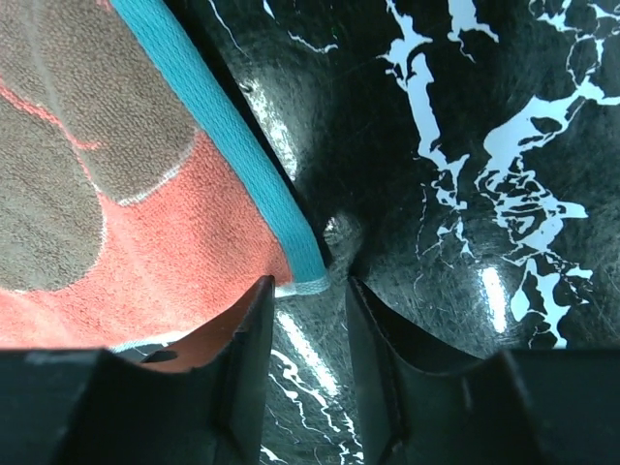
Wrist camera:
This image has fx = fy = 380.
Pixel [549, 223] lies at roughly 12.0 cm from the camera.
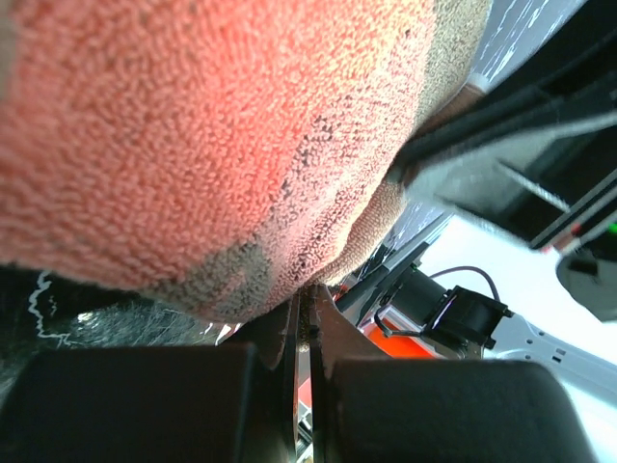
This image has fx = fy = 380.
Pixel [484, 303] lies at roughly 47.2 cm from the camera.
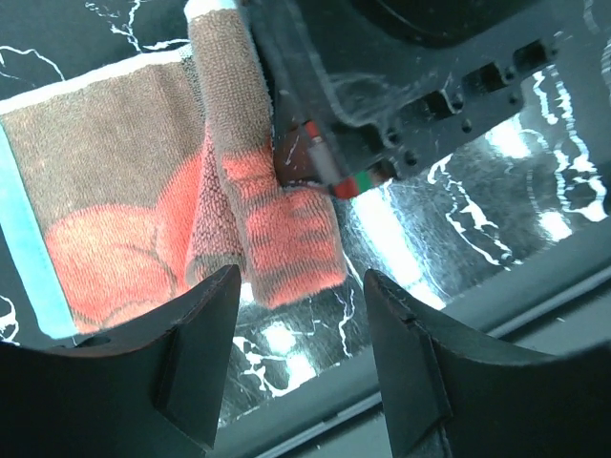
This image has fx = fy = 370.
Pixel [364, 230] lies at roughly 21.7 cm from the camera.
